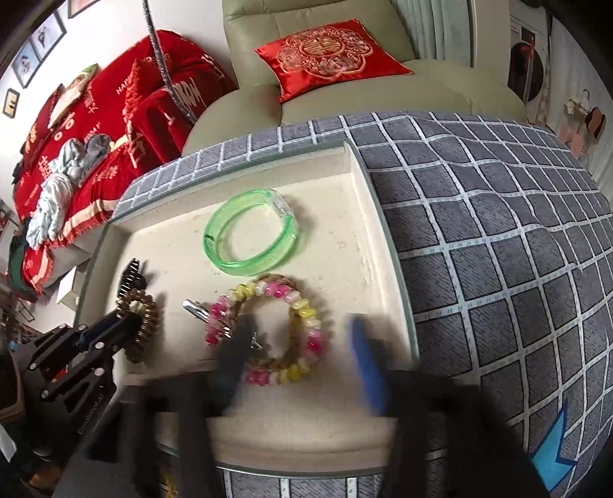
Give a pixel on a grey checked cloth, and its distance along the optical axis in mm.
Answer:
(498, 249), 127 mm

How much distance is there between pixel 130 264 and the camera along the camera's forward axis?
7.29 inches

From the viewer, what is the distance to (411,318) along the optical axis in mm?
94

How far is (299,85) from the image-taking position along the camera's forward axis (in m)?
0.531

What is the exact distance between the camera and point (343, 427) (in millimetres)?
104

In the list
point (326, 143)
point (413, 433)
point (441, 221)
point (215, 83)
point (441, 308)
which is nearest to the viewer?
point (413, 433)

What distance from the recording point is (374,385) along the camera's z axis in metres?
0.073

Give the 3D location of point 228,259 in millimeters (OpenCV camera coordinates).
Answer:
(-55, -2, 176)

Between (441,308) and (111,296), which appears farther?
(111,296)

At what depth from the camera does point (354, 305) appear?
13.7 centimetres

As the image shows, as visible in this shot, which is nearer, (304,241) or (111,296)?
(304,241)

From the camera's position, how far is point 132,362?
14.2cm

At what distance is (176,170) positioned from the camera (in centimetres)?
28.5

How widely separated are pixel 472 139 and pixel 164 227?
356 mm

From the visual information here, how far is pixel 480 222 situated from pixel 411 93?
1.582 ft

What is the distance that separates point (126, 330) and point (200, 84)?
111.8 centimetres

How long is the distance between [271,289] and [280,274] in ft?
0.079

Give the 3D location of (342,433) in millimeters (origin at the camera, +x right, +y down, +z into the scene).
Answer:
(23, 94, 102)
